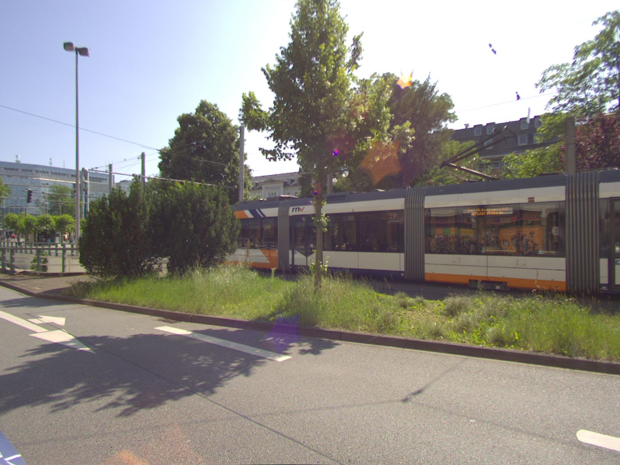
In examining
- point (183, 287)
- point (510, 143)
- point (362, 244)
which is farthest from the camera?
point (510, 143)

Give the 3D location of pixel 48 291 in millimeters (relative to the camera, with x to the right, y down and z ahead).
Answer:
(-7318, 1593, 10428)

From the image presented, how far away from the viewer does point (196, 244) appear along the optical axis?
11401 mm

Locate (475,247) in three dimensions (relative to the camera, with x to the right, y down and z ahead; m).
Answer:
(5.52, 0.50, 13.30)

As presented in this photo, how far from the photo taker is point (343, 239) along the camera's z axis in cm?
1699

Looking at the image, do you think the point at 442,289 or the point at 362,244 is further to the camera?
the point at 362,244

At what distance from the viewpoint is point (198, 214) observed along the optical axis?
11826mm

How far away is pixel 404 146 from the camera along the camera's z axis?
863 cm

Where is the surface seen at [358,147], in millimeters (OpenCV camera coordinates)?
(1094, -1892, 8903)

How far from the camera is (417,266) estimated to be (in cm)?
1313

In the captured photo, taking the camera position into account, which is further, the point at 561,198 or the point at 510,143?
the point at 510,143

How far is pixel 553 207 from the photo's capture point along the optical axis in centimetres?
1053

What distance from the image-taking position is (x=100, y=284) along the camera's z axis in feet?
32.4

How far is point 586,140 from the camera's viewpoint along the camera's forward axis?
2168 centimetres

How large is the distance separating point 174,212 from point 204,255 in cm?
157

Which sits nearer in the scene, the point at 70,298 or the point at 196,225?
the point at 70,298

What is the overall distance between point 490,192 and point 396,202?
2.93m

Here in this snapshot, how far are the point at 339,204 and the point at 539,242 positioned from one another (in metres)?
6.74

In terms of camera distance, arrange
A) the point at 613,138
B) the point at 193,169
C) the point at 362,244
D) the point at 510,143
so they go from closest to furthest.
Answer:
the point at 362,244, the point at 613,138, the point at 193,169, the point at 510,143

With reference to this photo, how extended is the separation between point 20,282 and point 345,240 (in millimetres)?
12161

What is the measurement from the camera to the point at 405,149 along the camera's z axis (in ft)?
28.7

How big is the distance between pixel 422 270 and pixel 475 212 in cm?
247

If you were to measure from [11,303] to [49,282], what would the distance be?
3279 mm
